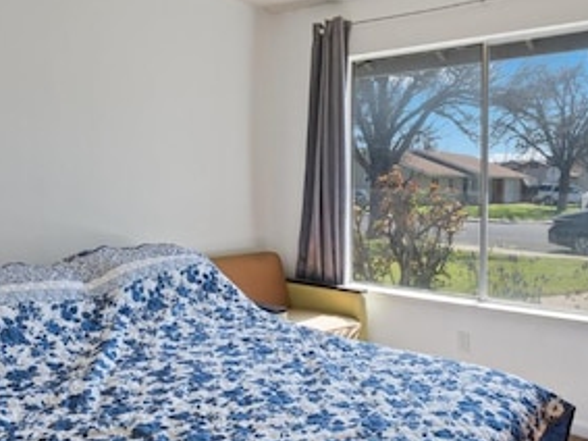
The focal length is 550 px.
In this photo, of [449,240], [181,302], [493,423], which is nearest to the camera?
[493,423]

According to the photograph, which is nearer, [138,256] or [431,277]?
[138,256]

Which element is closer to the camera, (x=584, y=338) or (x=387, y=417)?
(x=387, y=417)

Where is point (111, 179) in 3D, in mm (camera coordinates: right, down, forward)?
(-1025, -238, 3118)

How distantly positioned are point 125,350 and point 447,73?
8.21 feet

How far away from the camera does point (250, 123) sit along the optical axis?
400 centimetres

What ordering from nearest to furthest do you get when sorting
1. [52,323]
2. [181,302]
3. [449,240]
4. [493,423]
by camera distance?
[493,423] < [52,323] < [181,302] < [449,240]

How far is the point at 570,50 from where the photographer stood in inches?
116

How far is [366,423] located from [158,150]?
229 centimetres

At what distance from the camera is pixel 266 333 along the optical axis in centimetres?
245

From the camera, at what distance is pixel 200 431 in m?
1.55

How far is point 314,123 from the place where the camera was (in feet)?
12.2

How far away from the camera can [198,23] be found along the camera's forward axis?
3.56m

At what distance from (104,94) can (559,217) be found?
8.69 ft

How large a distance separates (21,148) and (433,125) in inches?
94.0

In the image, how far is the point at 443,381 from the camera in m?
1.88

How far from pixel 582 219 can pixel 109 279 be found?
2.48 meters

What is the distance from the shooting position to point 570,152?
2994 millimetres

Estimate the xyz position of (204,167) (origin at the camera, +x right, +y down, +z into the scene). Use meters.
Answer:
(-0.59, -0.36, 3.66)

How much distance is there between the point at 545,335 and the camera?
10.0 ft

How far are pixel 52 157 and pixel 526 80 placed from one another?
2657 mm

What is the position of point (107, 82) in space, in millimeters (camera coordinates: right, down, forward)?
(-1041, -783, 3064)

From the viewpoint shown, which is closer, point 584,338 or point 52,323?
point 52,323
